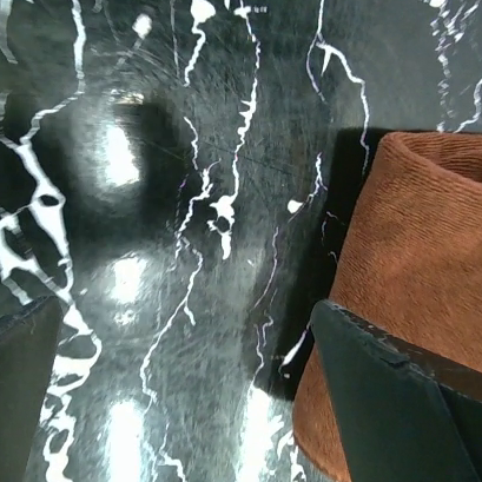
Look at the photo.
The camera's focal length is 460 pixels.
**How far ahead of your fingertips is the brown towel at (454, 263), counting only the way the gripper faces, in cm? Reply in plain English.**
The remaining forward travel before the fingers are even with the brown towel at (454, 263) is 1.7 centimetres.

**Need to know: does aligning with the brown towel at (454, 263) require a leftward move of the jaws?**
No.

